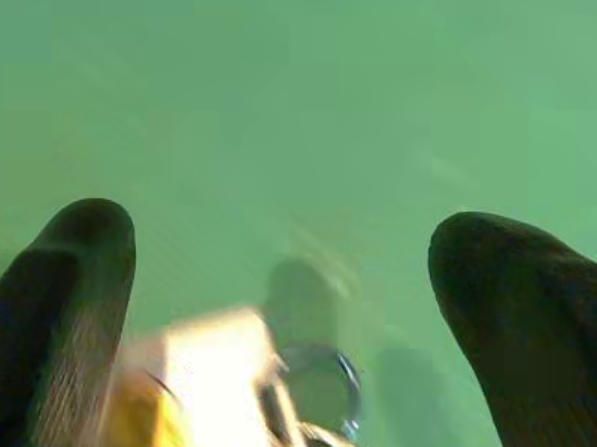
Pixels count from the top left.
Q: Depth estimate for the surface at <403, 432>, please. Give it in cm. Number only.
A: 15
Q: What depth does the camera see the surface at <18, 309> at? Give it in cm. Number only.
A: 7
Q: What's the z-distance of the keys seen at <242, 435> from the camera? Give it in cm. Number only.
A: 14
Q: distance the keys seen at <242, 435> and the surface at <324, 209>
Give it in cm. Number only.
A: 7
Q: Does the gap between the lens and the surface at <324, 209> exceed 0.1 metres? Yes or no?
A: Yes
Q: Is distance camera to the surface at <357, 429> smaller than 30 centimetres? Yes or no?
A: Yes
